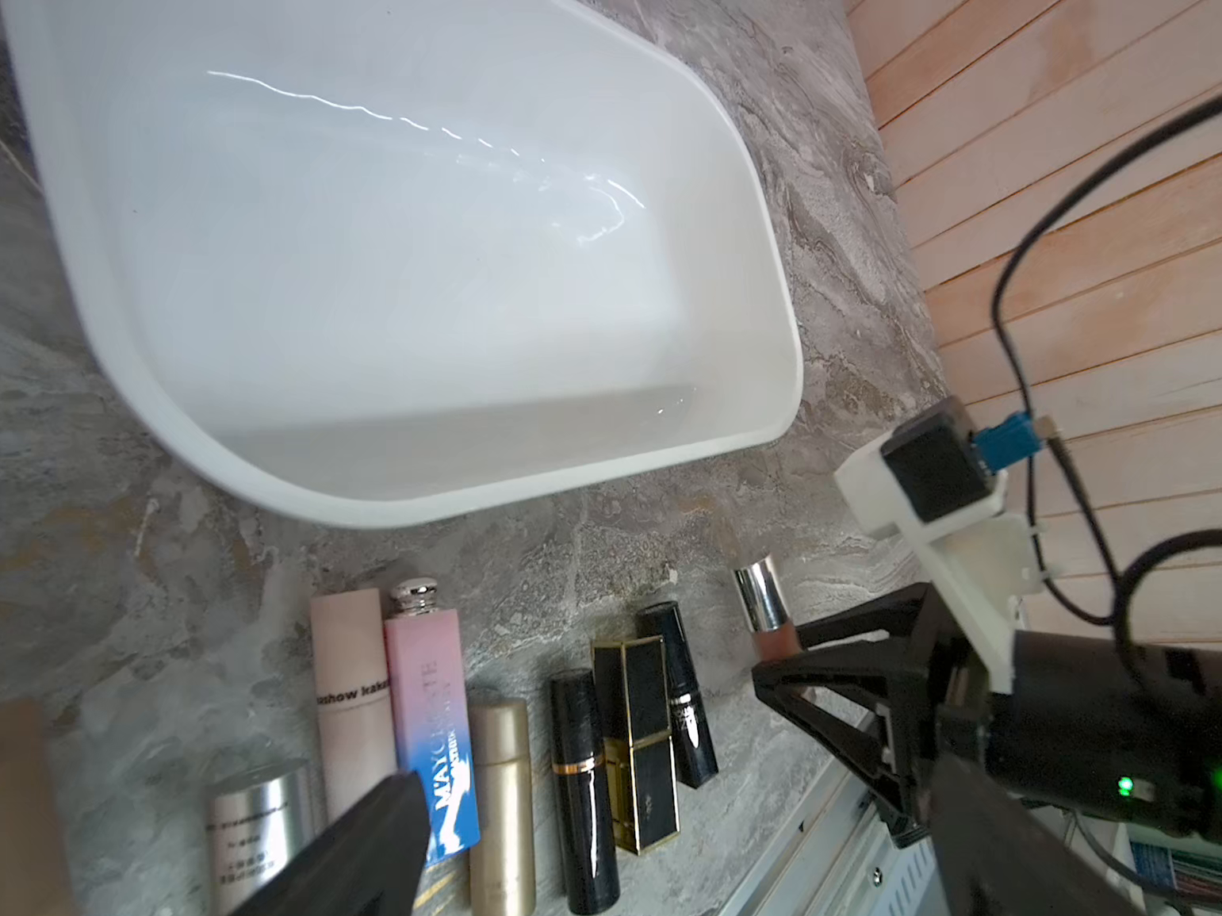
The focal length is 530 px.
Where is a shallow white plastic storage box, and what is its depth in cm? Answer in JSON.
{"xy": [783, 320], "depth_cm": 25.6}
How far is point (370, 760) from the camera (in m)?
0.15
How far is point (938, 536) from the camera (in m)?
0.18
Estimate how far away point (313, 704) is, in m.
0.16
